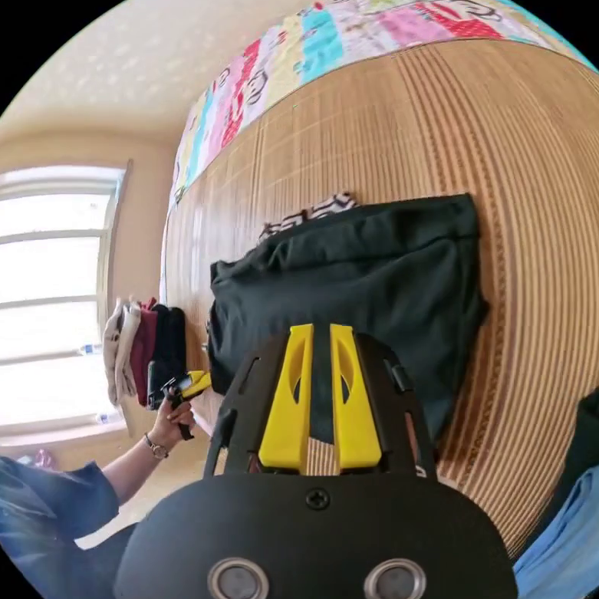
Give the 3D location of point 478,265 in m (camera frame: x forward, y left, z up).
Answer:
(0.184, -0.194, 0.045)

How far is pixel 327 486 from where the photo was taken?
0.131 ft

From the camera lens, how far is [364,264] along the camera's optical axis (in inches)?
10.24

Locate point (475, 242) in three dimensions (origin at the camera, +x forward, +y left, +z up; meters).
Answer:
(0.183, -0.189, 0.070)

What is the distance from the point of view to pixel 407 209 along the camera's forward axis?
222 mm

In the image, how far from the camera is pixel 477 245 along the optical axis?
18.3cm

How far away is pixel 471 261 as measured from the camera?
0.18m

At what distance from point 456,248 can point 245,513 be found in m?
0.26

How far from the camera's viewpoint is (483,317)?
17.7 cm

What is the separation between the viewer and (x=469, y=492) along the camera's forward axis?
0.475 feet

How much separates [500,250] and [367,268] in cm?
16.0

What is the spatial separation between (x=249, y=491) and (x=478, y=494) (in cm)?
33.0

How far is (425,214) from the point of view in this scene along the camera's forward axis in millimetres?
212

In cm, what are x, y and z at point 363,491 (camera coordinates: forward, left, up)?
(3.8, -1.5, -4.7)

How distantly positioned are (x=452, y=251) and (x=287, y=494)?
243mm

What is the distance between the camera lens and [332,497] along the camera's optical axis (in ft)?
0.12
